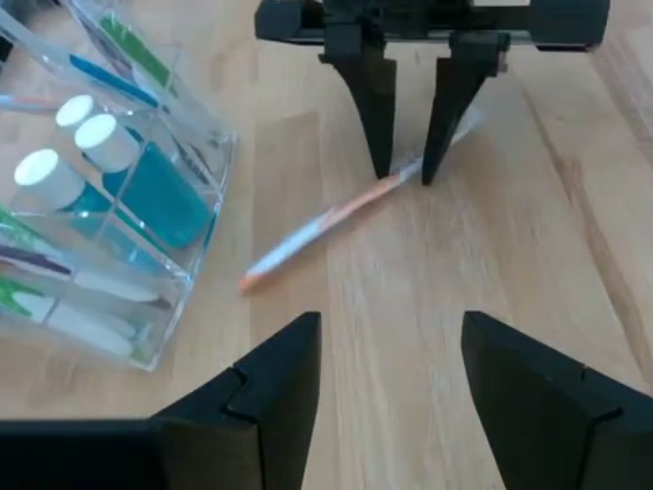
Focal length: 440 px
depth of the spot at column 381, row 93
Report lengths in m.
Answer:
0.25 m.
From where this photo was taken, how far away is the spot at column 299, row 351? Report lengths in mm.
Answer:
82 mm.
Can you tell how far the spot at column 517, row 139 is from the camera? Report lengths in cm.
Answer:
26 cm.
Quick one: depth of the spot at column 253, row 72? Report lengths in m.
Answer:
0.37 m.
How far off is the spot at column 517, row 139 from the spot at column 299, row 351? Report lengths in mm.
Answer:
236 mm.
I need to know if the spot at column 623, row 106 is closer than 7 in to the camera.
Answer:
No.
